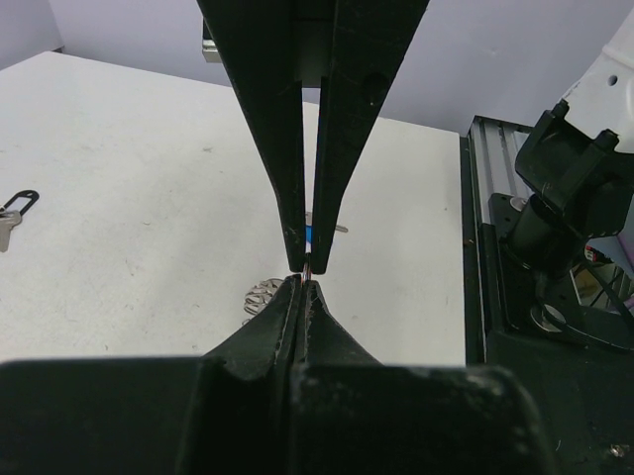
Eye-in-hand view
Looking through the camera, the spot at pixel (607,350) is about 32 centimetres away.
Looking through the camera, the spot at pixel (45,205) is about 39 centimetres away.
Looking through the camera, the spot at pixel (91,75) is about 61 centimetres away.
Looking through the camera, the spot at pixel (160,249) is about 36 centimetres away.
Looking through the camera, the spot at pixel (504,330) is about 33 centimetres away.
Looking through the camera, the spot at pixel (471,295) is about 37 centimetres away.
